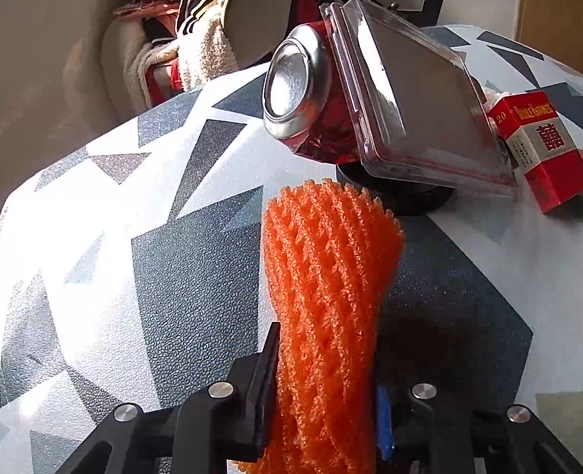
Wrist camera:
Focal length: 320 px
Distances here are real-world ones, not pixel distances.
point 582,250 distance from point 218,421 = 24.0 centimetres
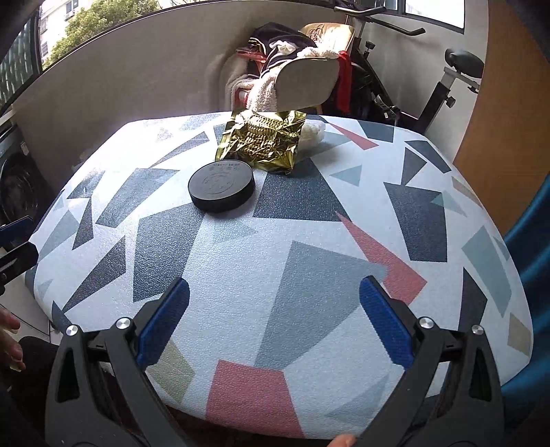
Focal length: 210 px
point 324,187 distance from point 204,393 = 28.2 centimetres
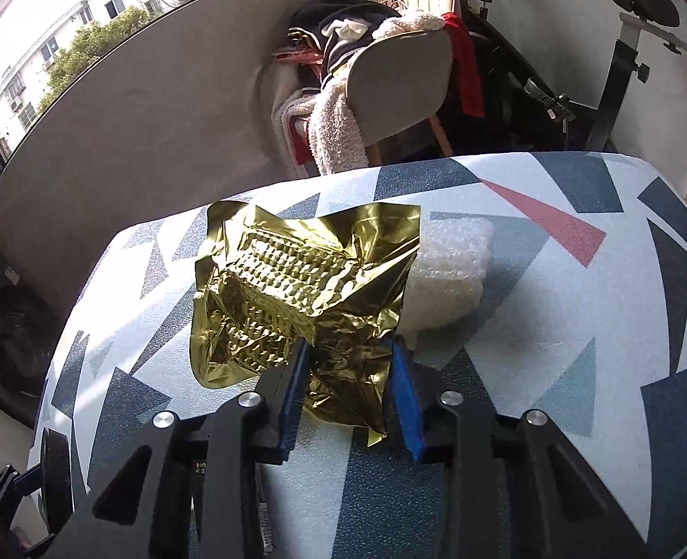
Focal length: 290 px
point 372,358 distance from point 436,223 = 8.8 centimetres
